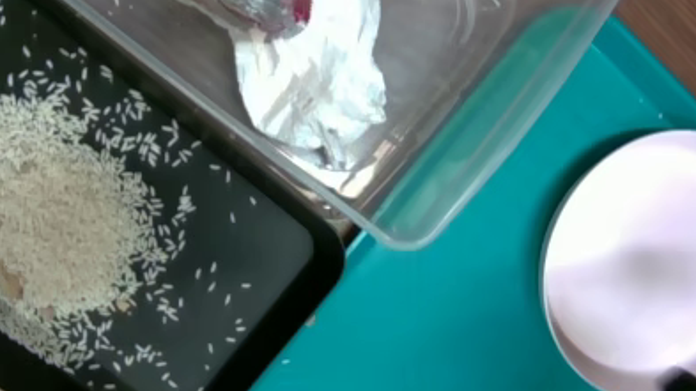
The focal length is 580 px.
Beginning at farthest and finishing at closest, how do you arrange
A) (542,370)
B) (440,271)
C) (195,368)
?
(542,370)
(440,271)
(195,368)

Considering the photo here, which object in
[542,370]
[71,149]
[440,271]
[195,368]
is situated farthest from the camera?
[542,370]

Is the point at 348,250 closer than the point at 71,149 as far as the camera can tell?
No

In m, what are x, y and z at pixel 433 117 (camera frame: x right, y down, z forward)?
(0.052, -0.048, 0.371)

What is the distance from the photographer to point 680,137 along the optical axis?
402 mm

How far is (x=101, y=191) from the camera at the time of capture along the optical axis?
1.084ft

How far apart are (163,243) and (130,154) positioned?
0.057m

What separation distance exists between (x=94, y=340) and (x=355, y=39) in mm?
238

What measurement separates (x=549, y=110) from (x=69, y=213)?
1.025 ft

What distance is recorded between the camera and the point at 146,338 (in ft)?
1.132

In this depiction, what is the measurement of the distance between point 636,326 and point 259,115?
0.998 ft

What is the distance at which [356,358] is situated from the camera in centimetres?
38.1

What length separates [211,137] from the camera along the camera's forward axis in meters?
0.344

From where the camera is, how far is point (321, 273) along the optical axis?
366 millimetres

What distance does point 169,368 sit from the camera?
0.350 m

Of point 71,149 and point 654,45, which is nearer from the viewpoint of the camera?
point 71,149

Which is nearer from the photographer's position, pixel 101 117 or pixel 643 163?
pixel 101 117

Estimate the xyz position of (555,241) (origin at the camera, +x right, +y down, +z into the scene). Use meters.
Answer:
(0.137, 0.031, 0.400)

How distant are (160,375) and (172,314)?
4.2 centimetres

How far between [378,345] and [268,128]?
16.2 cm

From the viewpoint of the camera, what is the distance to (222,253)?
1.158 feet

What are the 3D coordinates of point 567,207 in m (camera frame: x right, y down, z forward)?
(0.143, 0.009, 0.396)

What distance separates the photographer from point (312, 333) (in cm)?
37.1
